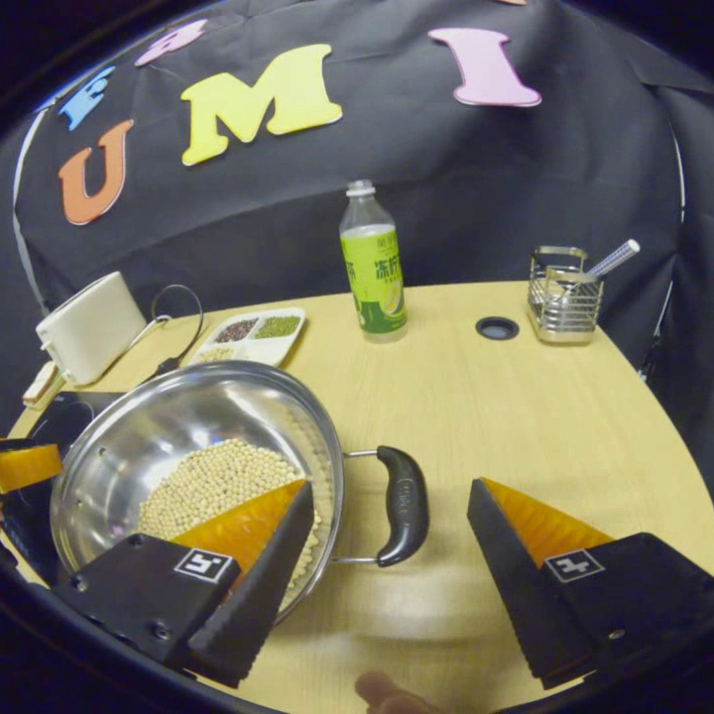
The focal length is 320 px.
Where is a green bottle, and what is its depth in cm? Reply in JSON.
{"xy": [372, 263], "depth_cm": 32.3}
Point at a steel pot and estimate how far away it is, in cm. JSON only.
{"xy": [168, 426], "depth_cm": 25.8}
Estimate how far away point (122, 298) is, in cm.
48.2
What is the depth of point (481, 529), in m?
0.122
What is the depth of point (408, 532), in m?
0.133
